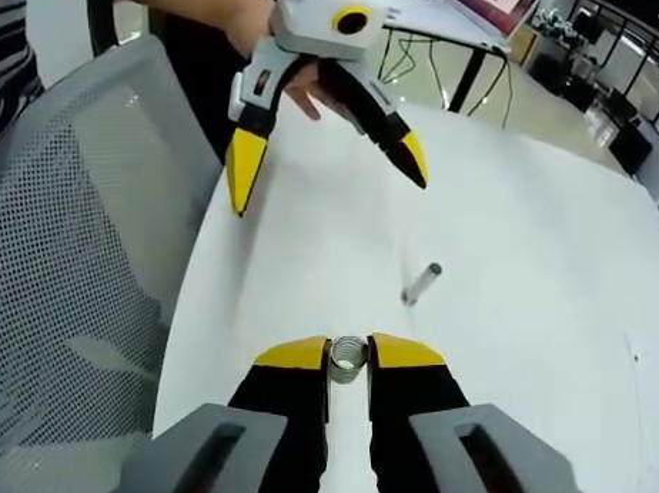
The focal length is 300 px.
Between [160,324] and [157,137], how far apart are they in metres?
0.167

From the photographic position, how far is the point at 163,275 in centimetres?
24.4

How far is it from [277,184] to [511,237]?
0.296 meters

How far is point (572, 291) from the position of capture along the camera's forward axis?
11.98 inches

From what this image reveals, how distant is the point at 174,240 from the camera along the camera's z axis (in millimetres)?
260

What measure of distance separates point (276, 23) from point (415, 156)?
15.5 cm

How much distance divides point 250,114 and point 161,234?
147 millimetres

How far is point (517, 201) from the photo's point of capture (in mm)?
381

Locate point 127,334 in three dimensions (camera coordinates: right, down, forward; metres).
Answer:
(-0.161, 0.076, 0.197)

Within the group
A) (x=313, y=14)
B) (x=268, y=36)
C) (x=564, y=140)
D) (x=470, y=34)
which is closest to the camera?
(x=313, y=14)

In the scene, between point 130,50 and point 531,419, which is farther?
point 531,419

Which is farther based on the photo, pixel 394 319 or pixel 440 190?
pixel 440 190

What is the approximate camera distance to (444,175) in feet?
1.247

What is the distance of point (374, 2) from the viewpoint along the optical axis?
0.498 ft

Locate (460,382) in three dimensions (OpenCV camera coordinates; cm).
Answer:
(11.2, 12.4, 23.0)

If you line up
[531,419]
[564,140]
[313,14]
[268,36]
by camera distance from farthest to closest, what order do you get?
1. [564,140]
2. [531,419]
3. [268,36]
4. [313,14]

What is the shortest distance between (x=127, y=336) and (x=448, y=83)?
2.933 m

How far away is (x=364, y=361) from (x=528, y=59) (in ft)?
17.520

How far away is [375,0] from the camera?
0.152 metres

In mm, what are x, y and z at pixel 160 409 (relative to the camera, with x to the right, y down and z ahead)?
(-127, 129, 179)

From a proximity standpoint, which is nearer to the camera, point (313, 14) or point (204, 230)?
point (313, 14)

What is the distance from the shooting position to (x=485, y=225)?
0.341 metres

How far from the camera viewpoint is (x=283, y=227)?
11.44 inches
